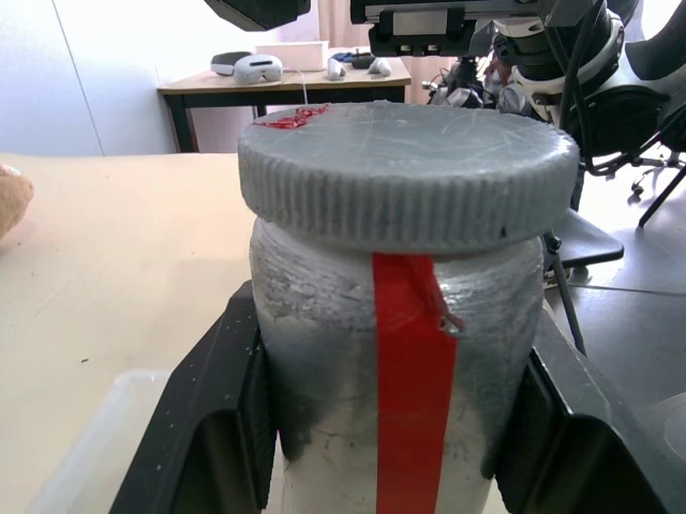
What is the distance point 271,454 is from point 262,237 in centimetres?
4.0

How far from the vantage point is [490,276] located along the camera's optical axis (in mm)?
57

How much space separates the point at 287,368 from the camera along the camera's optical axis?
0.06 metres

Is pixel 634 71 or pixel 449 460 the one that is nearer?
pixel 449 460

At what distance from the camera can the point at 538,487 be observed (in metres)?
0.06

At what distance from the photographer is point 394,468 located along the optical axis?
0.212ft

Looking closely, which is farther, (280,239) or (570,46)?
(570,46)

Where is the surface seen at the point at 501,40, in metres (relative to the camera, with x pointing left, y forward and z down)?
(-0.112, 0.291, -0.153)

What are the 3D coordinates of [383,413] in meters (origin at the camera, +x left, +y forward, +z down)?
(-0.006, 0.060, 0.022)

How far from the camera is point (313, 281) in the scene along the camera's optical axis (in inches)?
2.27

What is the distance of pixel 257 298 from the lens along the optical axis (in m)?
0.07

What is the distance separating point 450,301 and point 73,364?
0.28 meters

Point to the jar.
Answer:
(392, 354)

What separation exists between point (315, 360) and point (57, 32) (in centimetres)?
111.0

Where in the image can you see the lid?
[403,177]

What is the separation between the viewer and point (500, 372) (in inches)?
2.37

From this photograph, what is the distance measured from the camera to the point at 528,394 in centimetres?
6.4

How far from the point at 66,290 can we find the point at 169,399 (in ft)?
1.12
